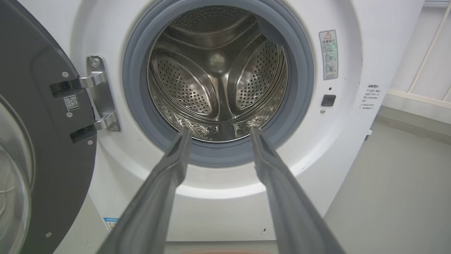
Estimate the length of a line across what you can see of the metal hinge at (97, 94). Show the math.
True size ≈ 12.4 cm
Edges: (88, 56), (105, 128)
Size in pixels = √((105 − 88)² + (128 − 56)²) = 74 px
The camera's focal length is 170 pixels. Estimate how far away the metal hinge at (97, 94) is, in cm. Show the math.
Depth = focal length × true size ÷ size in pixels = 170 × 12.4 ÷ 74 = 28.5 cm
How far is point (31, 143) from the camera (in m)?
0.216
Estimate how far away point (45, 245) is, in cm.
25.3
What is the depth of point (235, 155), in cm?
38.5
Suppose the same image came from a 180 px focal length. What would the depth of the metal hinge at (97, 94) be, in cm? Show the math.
Depth = focal length × true size ÷ size in pixels = 180 × 12.4 ÷ 74 = 30.2 cm
